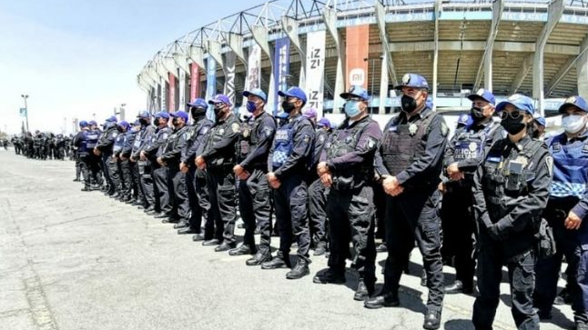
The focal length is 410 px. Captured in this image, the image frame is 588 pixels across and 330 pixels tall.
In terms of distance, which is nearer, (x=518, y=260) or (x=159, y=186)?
(x=518, y=260)

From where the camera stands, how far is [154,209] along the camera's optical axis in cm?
932

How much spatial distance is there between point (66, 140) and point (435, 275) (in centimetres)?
3664

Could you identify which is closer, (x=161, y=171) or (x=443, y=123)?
(x=443, y=123)

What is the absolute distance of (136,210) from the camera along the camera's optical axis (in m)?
9.73

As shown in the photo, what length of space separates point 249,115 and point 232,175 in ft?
2.82

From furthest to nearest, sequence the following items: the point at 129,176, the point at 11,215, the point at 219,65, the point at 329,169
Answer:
the point at 219,65
the point at 129,176
the point at 11,215
the point at 329,169

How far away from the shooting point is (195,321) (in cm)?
349

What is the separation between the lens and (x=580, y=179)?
3.17 m

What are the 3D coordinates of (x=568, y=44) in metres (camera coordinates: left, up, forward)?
(-23.13, 10.25, 32.47)

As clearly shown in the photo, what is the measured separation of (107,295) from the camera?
4.17 metres

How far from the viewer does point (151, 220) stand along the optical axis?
27.8 feet

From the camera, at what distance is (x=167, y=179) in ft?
27.6

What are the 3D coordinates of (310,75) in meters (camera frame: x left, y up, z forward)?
(-1.57, 7.38, 34.76)

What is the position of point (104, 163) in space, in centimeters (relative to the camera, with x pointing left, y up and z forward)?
(534, 2, 1266)

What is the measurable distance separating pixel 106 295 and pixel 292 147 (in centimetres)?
246

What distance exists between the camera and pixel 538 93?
3090 cm

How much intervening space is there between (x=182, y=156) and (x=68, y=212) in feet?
11.8

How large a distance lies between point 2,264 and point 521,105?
19.1 feet

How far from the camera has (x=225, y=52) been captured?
48.3 meters

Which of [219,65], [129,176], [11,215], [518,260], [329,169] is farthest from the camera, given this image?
[219,65]

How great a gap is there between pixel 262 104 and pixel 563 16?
33.4 meters

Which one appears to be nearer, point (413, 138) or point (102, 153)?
point (413, 138)
